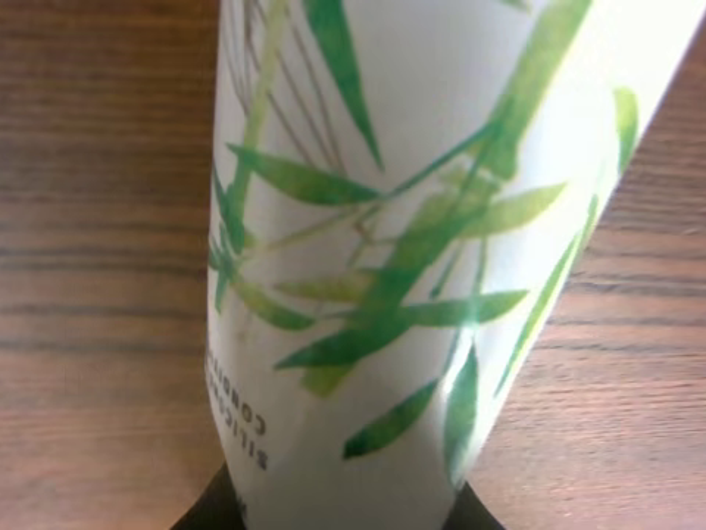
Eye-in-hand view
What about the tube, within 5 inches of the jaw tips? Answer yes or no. Yes.
